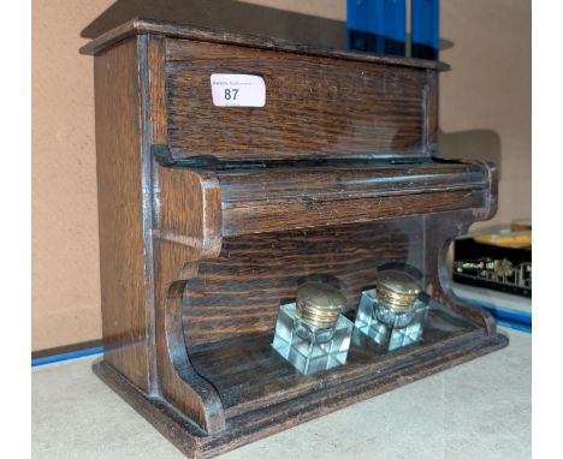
Q1. How far is the brass inkwell lid at (319, 304) from where the picture was taken?
[A] 59 centimetres [B] 30 centimetres
A1. A

Q2. Distance of the glass inkwell at (313, 329) from the lens?
[A] 120 centimetres [B] 59 centimetres
A2. B

Q3. Estimate depth: the carved scroll bracket at (172, 275).
[A] 12 centimetres [B] 25 centimetres [C] 55 centimetres [D] 117 centimetres
A3. C

Q4. What depth does the camera see the spot at pixel (140, 345) at?
[A] 40 centimetres [B] 58 centimetres
A4. B

Q5. Say how far the carved scroll bracket at (172, 275) is from the glass inkwell at (313, 329).
[A] 10 centimetres [B] 38 centimetres [C] 20 centimetres
A5. A

